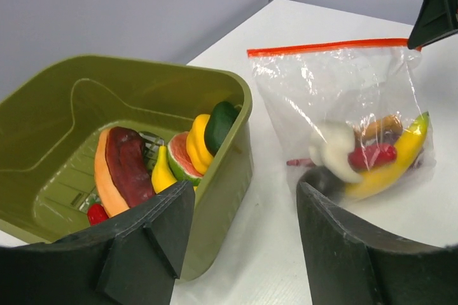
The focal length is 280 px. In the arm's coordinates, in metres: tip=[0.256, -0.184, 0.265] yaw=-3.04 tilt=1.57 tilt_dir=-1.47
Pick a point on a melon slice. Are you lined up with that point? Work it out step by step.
Melon slice: pixel (184, 171)
Where the gripper would land if lowered vertically: (279, 294)
Error right in the image ~ -0.129 m
Error up in the image ~ 0.157 m
Image right, in the arm's axes = (cos(yaw), sin(yaw)) = (cos(-3.04), sin(-3.04)) = (-0.995, -0.101)
Image up, in the arm's axes = (-sin(yaw), cos(yaw)) = (0.101, -0.995)
Move = error right * image right + error up * image up = -0.129 * (-0.995, -0.101) + 0.157 * (0.101, -0.995) = (0.144, -0.143) m
Target = tip + move = (0.256, -0.184) + (0.144, -0.143) = (0.400, -0.327) m
Distance to move = sqrt(0.144**2 + (-0.143)**2) = 0.203 m
Lined up (within 0.02 m)? 0.203 >= 0.02, so no
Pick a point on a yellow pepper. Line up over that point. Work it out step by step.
Yellow pepper: pixel (200, 157)
Where the gripper would land if lowered vertically: (279, 294)
Error right in the image ~ -0.097 m
Error up in the image ~ 0.162 m
Image right, in the arm's axes = (cos(yaw), sin(yaw)) = (cos(-3.04), sin(-3.04)) = (-0.995, -0.101)
Image up, in the arm's axes = (-sin(yaw), cos(yaw)) = (0.101, -0.995)
Move = error right * image right + error up * image up = -0.097 * (-0.995, -0.101) + 0.162 * (0.101, -0.995) = (0.113, -0.151) m
Target = tip + move = (0.256, -0.184) + (0.113, -0.151) = (0.369, -0.335) m
Distance to move = sqrt(0.113**2 + (-0.151)**2) = 0.189 m
Lined up before moving (within 0.02 m)? 0.189 >= 0.02, so no
